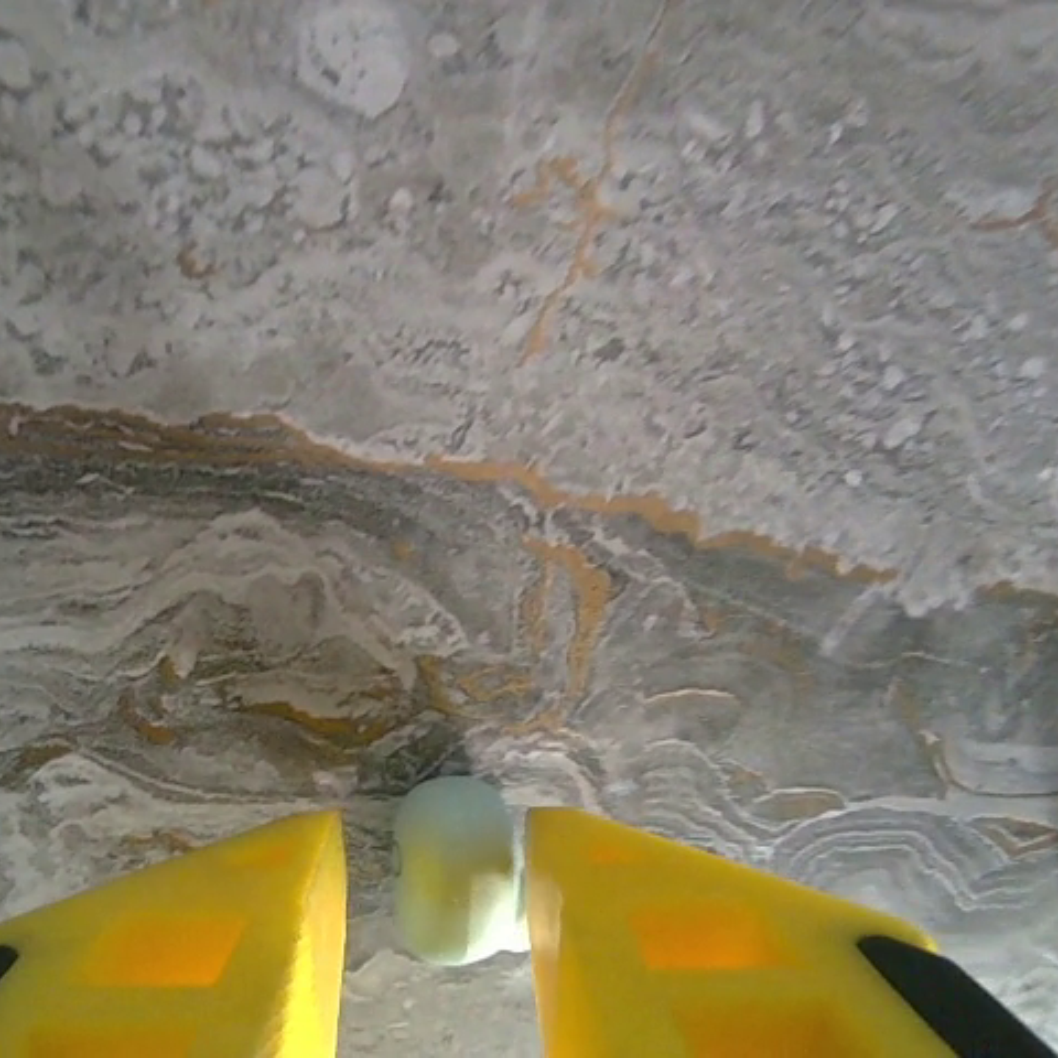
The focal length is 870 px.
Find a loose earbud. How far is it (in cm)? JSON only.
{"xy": [457, 871], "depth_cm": 9.7}
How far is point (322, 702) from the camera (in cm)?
9.7
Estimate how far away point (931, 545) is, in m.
0.120
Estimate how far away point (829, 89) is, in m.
0.095
